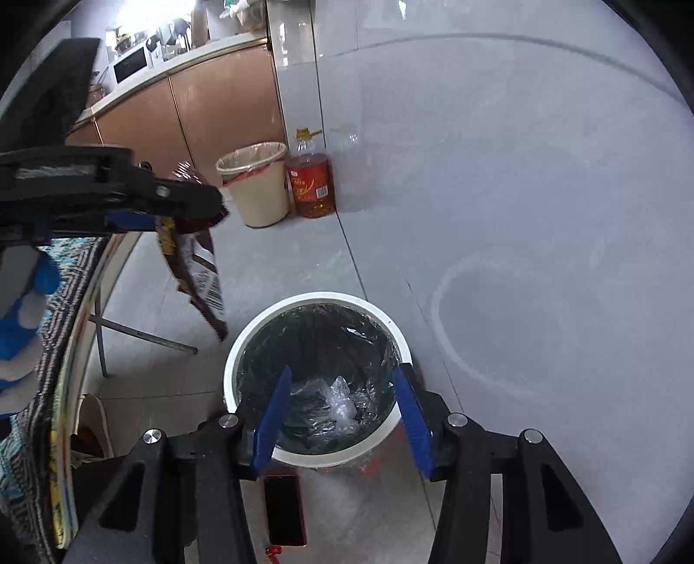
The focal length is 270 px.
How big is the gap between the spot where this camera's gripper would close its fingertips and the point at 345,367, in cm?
35.2

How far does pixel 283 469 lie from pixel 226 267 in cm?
67.9

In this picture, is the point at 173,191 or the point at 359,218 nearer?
the point at 173,191

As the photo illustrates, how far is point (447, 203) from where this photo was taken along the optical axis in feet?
0.661

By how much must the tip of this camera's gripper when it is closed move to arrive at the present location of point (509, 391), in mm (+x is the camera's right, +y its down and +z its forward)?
(121, 30, 33)

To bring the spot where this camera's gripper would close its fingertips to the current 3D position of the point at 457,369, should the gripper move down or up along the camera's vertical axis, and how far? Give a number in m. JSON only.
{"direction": "down", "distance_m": 0.033}

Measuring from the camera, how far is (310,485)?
435 mm

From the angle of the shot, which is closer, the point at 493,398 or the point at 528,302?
the point at 528,302

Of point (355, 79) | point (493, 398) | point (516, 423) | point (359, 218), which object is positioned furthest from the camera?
point (359, 218)

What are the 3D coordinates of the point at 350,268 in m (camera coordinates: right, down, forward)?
(0.022, -0.103, 0.823)

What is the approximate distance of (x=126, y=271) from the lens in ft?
3.024

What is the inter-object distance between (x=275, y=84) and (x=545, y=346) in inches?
47.83

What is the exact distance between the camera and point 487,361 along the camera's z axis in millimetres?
189

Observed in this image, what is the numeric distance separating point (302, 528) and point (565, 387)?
1.689ft

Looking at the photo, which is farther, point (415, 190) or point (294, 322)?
point (294, 322)

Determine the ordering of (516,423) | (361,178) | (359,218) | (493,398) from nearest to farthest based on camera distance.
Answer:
(516,423) → (493,398) → (361,178) → (359,218)

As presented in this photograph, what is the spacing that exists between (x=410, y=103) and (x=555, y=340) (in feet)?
0.766

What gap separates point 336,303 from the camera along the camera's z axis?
0.403 metres

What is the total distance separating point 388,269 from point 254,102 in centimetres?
98.5

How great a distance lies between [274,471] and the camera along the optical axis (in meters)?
0.450

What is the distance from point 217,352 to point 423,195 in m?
0.635

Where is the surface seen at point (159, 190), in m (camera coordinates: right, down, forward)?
(-0.060, -0.036, 0.066)

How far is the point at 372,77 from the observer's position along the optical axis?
0.257 metres

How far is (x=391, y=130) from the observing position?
266 mm

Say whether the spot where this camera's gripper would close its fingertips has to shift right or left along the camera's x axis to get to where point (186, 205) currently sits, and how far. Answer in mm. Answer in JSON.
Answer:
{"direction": "left", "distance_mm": 55}

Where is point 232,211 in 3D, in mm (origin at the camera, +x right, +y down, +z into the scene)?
(-513, -417, 1111)

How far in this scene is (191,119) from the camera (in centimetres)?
81.4
